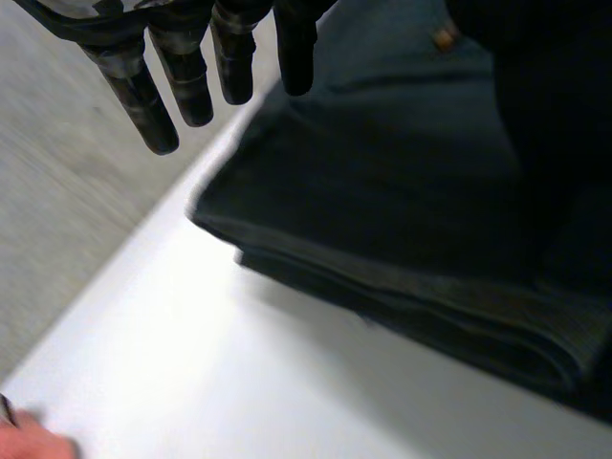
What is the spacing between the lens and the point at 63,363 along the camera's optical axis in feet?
1.216

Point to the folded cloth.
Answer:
(402,201)

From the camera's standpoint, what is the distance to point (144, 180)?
0.575 metres

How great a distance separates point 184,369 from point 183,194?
13.38 inches

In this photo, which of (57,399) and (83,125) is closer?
(57,399)

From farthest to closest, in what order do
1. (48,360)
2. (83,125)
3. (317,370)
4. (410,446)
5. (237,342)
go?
(83,125)
(48,360)
(237,342)
(317,370)
(410,446)

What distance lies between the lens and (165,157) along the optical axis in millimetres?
591

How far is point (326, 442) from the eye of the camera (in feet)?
0.457

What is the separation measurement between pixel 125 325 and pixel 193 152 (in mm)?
360

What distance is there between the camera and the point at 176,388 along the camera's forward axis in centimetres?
21.7

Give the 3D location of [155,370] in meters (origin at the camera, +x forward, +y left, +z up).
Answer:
(0.245, 0.099, -0.090)

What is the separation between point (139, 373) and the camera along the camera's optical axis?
0.835 ft

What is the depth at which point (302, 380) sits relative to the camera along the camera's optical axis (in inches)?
6.59

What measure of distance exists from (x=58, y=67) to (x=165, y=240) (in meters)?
0.300

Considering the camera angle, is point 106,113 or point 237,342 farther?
point 106,113

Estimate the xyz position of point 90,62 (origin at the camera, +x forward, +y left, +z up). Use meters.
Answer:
(0.521, 0.303, 0.238)

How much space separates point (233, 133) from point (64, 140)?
23.2cm

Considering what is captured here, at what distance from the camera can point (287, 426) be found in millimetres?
153
